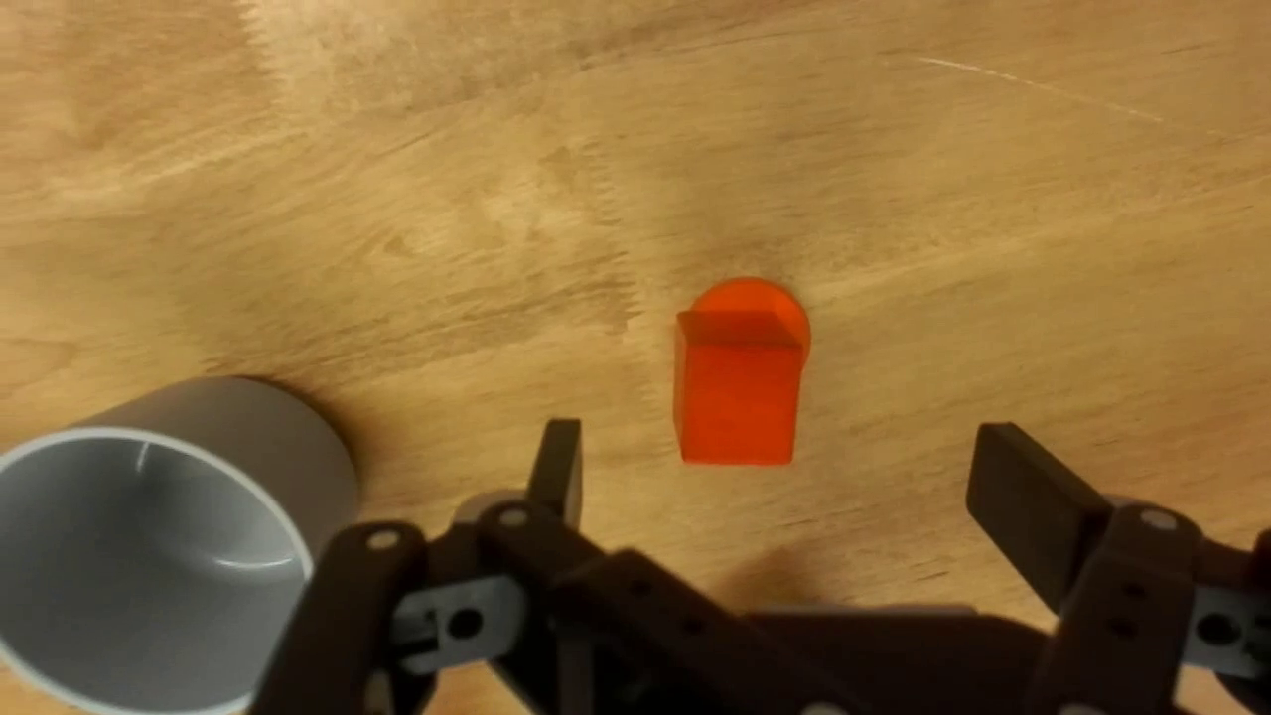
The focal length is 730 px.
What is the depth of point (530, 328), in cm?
22.7
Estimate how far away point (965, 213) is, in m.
0.221
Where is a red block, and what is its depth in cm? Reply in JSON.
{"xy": [740, 407], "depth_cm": 17.8}
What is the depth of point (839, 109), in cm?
21.0
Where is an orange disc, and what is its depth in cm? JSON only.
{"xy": [750, 297], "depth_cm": 20.7}
